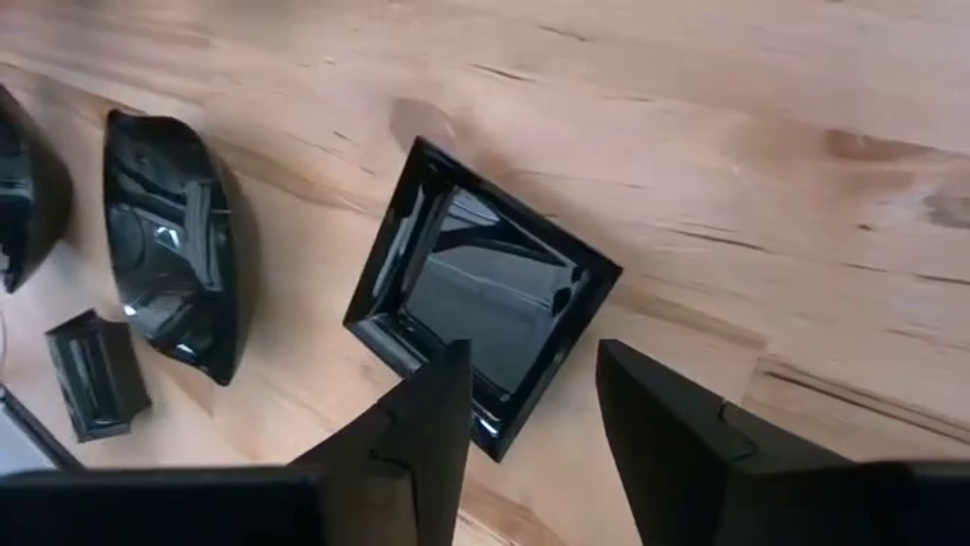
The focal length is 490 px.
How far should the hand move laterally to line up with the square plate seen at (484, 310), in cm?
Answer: 1.3 cm left
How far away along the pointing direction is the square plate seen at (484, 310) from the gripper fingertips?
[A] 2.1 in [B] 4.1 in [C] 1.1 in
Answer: C
